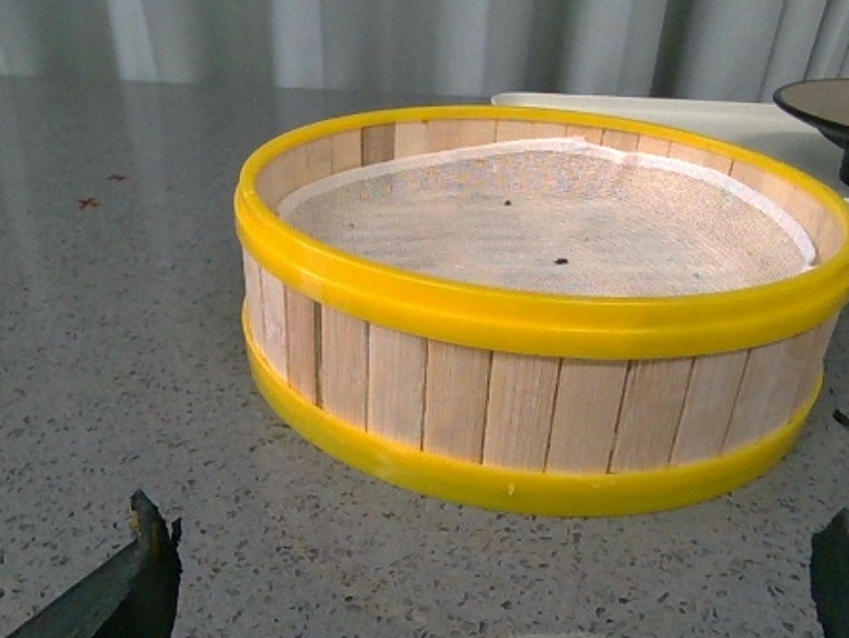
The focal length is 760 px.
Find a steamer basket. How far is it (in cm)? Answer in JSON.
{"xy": [503, 398], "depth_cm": 20.1}
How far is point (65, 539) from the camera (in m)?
0.201
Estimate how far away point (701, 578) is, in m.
0.201
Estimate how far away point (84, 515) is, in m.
0.209
